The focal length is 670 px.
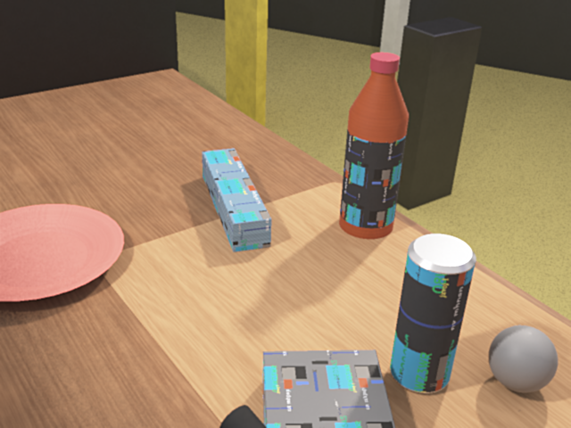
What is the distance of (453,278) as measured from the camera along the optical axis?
0.514 metres

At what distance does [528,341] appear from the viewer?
1.838ft

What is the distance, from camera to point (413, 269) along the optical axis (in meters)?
0.527

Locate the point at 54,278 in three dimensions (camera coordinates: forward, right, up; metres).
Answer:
(0.695, -0.238, -0.067)

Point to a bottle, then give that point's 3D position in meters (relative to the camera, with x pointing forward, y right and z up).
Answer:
[374, 152], at (0.731, 0.096, 0.066)

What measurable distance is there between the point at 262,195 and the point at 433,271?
389 millimetres

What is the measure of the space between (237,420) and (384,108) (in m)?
0.418

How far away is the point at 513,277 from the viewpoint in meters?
2.156

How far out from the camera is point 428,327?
1.771ft

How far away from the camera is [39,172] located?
0.901 m

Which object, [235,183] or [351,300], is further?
[235,183]

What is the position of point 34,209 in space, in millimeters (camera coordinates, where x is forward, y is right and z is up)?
(787, -293, 6)

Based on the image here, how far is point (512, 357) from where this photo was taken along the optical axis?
22.00 inches

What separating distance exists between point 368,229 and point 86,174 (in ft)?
1.277

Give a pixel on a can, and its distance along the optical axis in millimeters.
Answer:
(431,311), 531 millimeters

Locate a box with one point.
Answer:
(236, 201)

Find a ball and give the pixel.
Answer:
(523, 358)

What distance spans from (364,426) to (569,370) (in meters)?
0.228

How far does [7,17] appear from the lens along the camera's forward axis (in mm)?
1066

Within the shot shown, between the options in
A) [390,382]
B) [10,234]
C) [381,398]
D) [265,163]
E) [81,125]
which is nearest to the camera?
[381,398]

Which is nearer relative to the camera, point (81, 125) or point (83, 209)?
point (83, 209)
